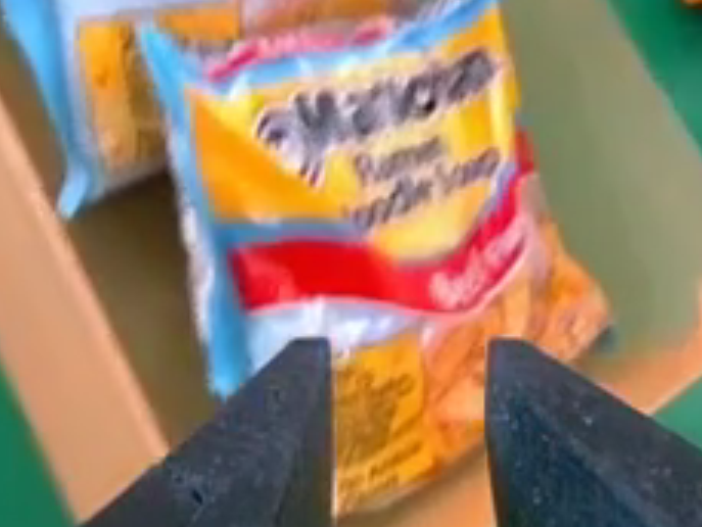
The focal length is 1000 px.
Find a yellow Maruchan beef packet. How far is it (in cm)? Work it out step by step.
Position in the image: (369, 234)
Edge pixels: (346, 27), (433, 472)
Size in the image = sqrt((433 - 346)^2 + (472 - 27)^2) = 453 px
True size ≈ 10.5 cm
Depth = focal length * true size / size in the image = 1000 * 10.5 / 453 = 23.2 cm
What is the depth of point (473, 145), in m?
0.242
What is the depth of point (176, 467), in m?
0.074
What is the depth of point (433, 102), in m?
0.237
